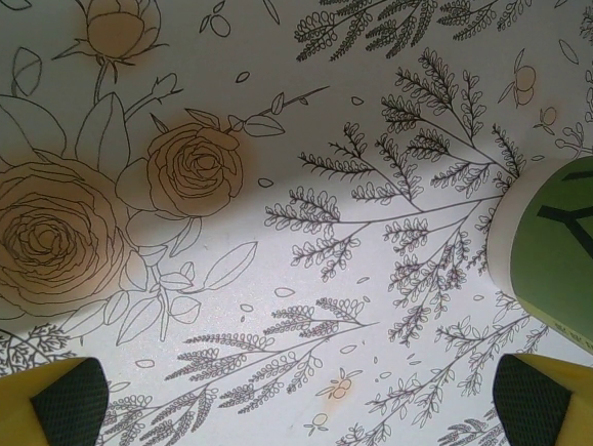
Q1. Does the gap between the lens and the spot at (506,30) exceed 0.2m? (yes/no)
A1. no

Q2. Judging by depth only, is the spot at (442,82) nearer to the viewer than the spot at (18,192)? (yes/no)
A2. no

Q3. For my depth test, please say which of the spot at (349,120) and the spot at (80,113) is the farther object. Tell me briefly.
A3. The spot at (349,120) sits farther back.

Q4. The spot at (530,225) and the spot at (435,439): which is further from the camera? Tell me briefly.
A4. the spot at (435,439)

